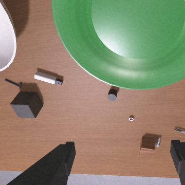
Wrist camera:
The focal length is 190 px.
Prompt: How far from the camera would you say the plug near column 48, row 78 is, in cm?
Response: 37.7 cm.

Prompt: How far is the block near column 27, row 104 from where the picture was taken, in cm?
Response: 40.1 cm.

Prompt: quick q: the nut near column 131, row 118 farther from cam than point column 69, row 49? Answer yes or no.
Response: Yes.

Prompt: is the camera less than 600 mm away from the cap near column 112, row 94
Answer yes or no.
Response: Yes.

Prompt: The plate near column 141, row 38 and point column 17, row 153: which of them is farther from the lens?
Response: Point column 17, row 153.

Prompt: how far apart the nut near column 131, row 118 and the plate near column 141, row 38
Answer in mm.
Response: 191 mm.

